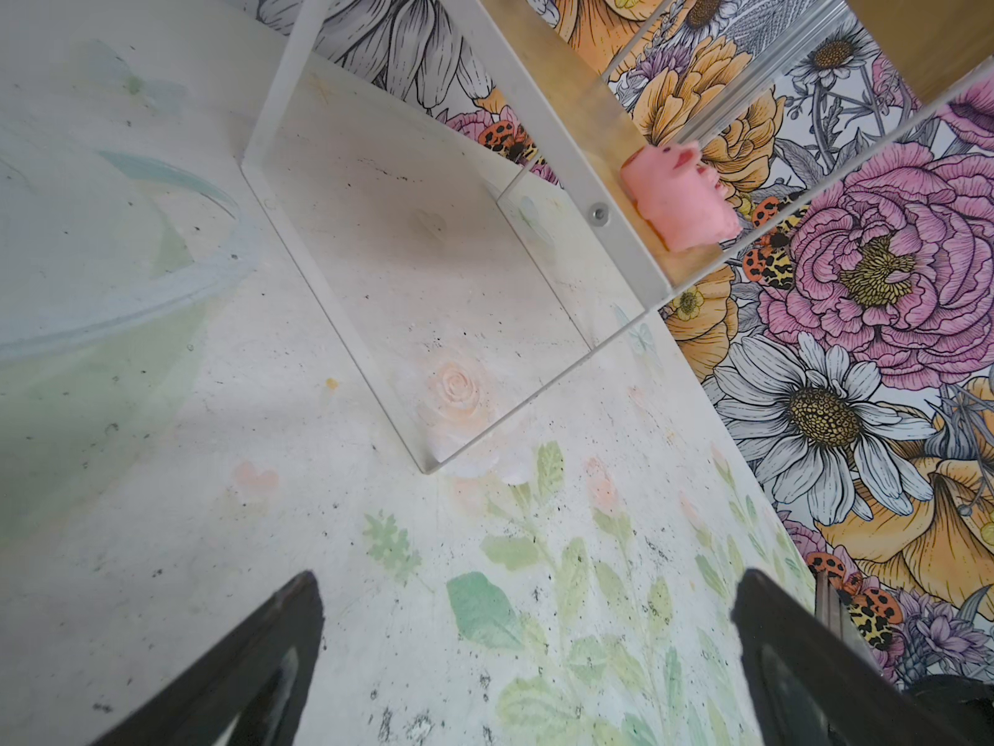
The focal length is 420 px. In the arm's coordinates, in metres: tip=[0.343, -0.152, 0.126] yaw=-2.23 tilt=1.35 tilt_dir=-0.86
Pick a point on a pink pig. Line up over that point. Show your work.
Pink pig: at (676, 190)
Spot straight below the gripper: (312, 692)
Gap right in the picture ≈ 0.022 m
Gap up in the picture ≈ 0.131 m
Picture right, in the arm's axes = (cos(yaw), sin(yaw)) = (cos(-2.23), sin(-2.23)) = (-0.612, -0.790)
Picture up, in the arm's axes = (-sin(yaw), cos(yaw)) = (0.790, -0.612)
Move = gap right × picture right + gap up × picture up = 0.022 × (-0.612, -0.790) + 0.131 × (0.790, -0.612) = (0.090, -0.098) m
Goal = tip + move = (0.343, -0.152) + (0.090, -0.098) = (0.433, -0.250) m
Length of the move = √(0.090² + (-0.098)²) = 0.133 m
Lined up before moving (within 0.02 m)? 0.133 ≥ 0.02, so no
